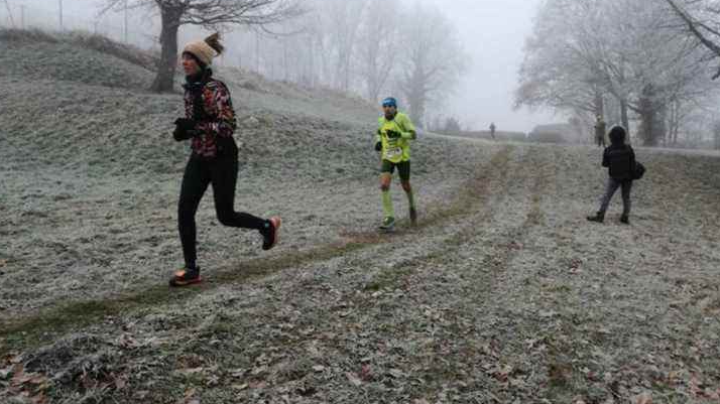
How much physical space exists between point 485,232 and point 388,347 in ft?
17.1

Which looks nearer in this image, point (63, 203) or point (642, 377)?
point (642, 377)

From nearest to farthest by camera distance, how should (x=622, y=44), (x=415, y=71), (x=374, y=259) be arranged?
(x=374, y=259) < (x=622, y=44) < (x=415, y=71)

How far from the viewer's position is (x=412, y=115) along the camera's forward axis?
58.5m

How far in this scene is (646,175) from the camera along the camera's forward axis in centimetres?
1776

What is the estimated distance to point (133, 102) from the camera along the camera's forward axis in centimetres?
1716

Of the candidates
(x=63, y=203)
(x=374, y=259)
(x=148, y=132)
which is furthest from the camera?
(x=148, y=132)

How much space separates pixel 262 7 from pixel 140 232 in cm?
1572

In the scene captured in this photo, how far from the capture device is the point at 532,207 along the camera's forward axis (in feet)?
40.2

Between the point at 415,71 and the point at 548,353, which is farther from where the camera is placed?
the point at 415,71

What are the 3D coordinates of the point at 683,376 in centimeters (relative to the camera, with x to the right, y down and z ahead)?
(255, 138, 400)

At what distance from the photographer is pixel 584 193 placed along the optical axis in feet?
48.8

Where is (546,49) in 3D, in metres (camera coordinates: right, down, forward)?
(13.72, -11.23, 37.20)

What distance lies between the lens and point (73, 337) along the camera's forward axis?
142 inches

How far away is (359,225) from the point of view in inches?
353

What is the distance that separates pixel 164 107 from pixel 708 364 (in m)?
16.7

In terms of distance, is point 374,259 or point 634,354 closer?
point 634,354

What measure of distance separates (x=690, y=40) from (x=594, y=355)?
18.7 m

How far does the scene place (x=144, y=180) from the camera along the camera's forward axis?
40.0 ft

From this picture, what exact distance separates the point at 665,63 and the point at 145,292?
21.3 metres

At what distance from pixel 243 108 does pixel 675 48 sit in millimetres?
17015

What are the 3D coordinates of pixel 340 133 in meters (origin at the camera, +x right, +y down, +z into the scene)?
(-0.75, -2.62, 19.22)

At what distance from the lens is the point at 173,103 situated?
57.8 feet
